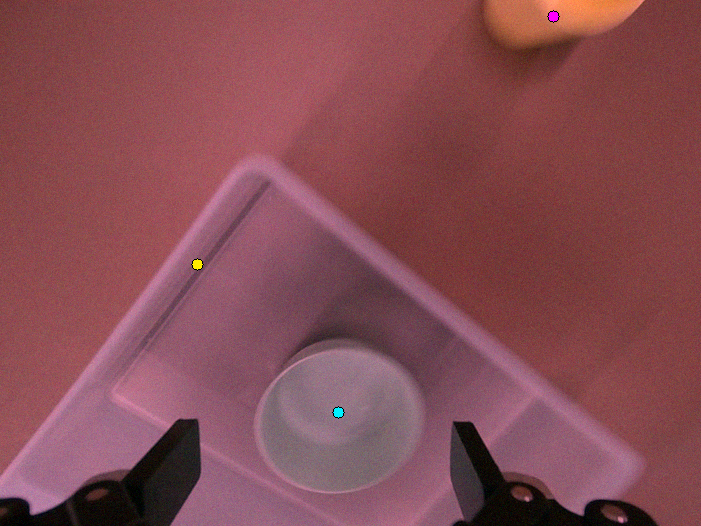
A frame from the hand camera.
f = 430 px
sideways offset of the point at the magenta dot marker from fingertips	Right by 12.1 cm
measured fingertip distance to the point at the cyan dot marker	17.2 cm
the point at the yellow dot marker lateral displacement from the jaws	Left by 10.2 cm
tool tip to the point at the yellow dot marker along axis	14.4 cm
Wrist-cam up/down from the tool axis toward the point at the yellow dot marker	Up
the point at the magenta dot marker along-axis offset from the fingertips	8.6 cm
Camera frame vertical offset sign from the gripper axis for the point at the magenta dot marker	Up
